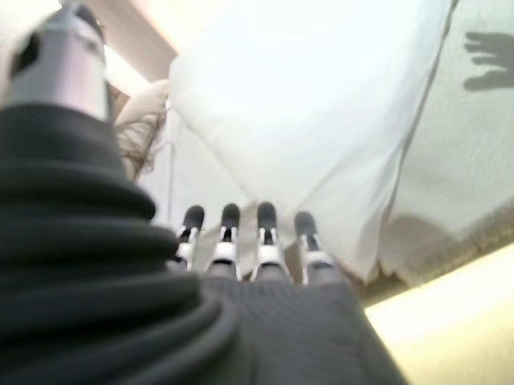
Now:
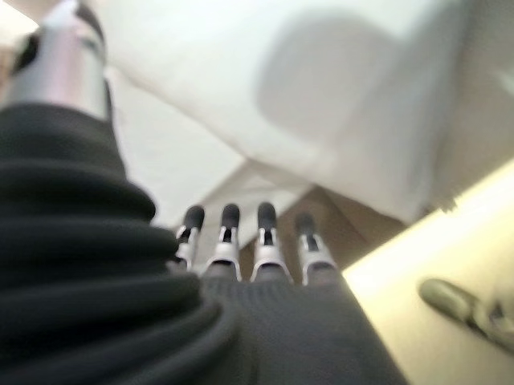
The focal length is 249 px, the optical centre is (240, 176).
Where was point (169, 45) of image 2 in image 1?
[218, 107]
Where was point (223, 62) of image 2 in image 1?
[249, 127]
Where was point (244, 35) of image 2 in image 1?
[267, 111]
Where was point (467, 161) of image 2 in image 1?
[443, 245]
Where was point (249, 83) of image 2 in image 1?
[262, 144]
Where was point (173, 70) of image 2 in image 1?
[215, 126]
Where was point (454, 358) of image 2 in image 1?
out of view
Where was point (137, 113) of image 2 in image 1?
[187, 149]
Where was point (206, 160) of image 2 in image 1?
[224, 196]
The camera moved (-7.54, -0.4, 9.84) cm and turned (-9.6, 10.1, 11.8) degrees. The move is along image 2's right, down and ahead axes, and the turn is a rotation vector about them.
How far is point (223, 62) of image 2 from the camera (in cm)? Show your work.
Same point in image 1: (249, 127)
Lens distortion: small
Without the rotation = (249, 127) rotated by (9.6, -10.1, -11.8) degrees = (189, 85)
Parallax in x = 189 - 223 = -34 px
Pixels from centre = 189 - 240 = -51 px
Depth = (focal length * move right - pixels from centre * move ahead) / parallax = (249 * (-7.54) - (-51) * 9.84) / (-34) = (-1877.46 - (-501.84)) / (-34) = -1375.62 / (-34) = 40.5 cm
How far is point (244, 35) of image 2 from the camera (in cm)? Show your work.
Same point in image 1: (267, 111)
Lens distortion: small
Without the rotation = (267, 111) rotated by (9.6, -10.1, -11.8) degrees = (204, 64)
Parallax in x = 204 - 244 = -40 px
Pixels from centre = 204 - 240 = -36 px
Depth = (focal length * move right - pixels from centre * move ahead) / parallax = (249 * (-7.54) - (-36) * 9.84) / (-40) = (-1877.46 - (-354.24)) / (-40) = -1523.22 / (-40) = 38.1 cm
